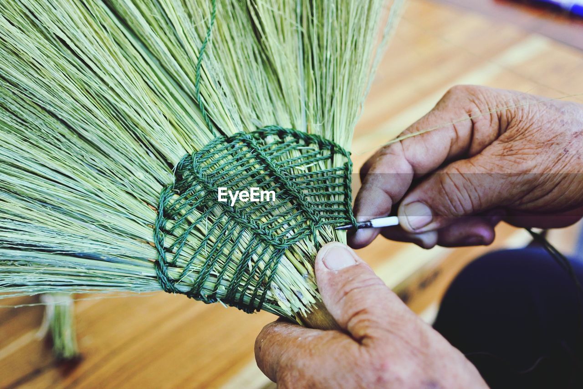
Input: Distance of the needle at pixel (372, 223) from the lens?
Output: Estimated at 0.403 m.
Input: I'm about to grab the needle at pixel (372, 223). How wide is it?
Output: roughly 0.006 m
